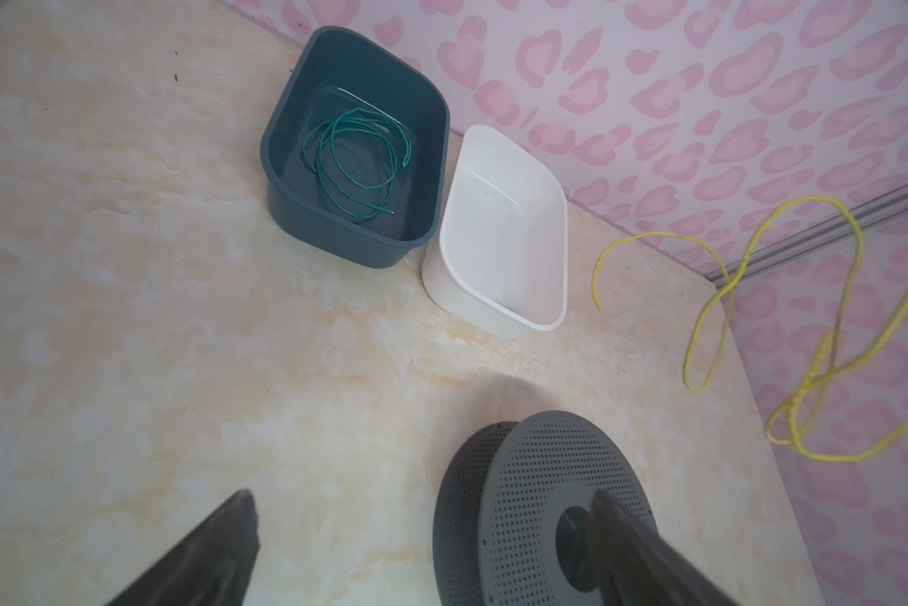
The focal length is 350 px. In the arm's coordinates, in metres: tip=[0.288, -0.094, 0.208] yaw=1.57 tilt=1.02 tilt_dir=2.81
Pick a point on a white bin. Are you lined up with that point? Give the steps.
White bin: pixel (451, 286)
Spot straight below the gripper: (284, 508)
Offset right in the image ≈ 0.116 m
Offset up in the image ≈ 0.174 m
Image right, in the arm's axes = (cos(yaw), sin(yaw)) = (cos(1.57), sin(1.57)) = (0.001, 1.000)
Image up, in the arm's axes = (-sin(yaw), cos(yaw)) = (-1.000, 0.001)
Move = offset right * image right + offset up * image up = 0.116 * (0.001, 1.000) + 0.174 * (-1.000, 0.001) = (-0.174, 0.116) m
Target = tip + move = (0.288, -0.094) + (-0.174, 0.116) = (0.114, 0.022) m
Length of the move = sqrt((-0.174)^2 + 0.116^2) = 0.209 m
Lined up (within 0.02 m)? 0.209 >= 0.02, so no
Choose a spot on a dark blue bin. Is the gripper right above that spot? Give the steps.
Dark blue bin: pixel (311, 216)
Spot straight below the gripper: (284, 508)
Offset right in the image ≈ -0.020 m, after correcting for the viewing angle (in raw pixels, the point is right of the landing spot)
Offset up in the image ≈ 0.200 m
Image right, in the arm's axes = (cos(yaw), sin(yaw)) = (cos(1.57), sin(1.57)) = (0.001, 1.000)
Image up, in the arm's axes = (-sin(yaw), cos(yaw)) = (-1.000, 0.001)
Move = offset right * image right + offset up * image up = -0.020 * (0.001, 1.000) + 0.200 * (-1.000, 0.001) = (-0.200, -0.020) m
Target = tip + move = (0.288, -0.094) + (-0.200, -0.020) = (0.088, -0.114) m
Length of the move = sqrt((-0.200)^2 + (-0.020)^2) = 0.201 m
Lined up (within 0.02 m)? 0.201 >= 0.02, so no
